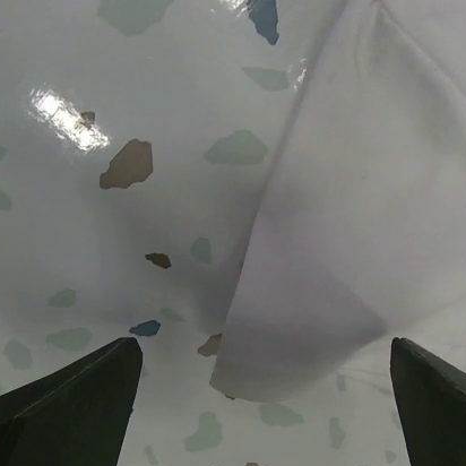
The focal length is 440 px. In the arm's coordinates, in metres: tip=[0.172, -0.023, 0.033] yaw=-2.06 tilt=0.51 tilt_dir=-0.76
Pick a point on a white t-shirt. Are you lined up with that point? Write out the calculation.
White t-shirt: pixel (450, 204)
Going straight down, the gripper lands at: (256, 317)
Gap right in the image ≈ 0.074 m
Gap up in the image ≈ 0.043 m
Image right, in the arm's axes = (cos(yaw), sin(yaw)) = (cos(-2.06), sin(-2.06)) = (-0.470, -0.883)
Image up, in the arm's axes = (-sin(yaw), cos(yaw)) = (0.883, -0.470)
Move = gap right · image right + gap up · image up = 0.074 · (-0.470, -0.883) + 0.043 · (0.883, -0.470) = (0.003, -0.086) m
Target = tip + move = (0.172, -0.023) + (0.003, -0.086) = (0.175, -0.109) m
Length of the move = √(0.003² + (-0.086)²) = 0.086 m
Lined up (within 0.02 m)? 0.086 ≥ 0.02, so no
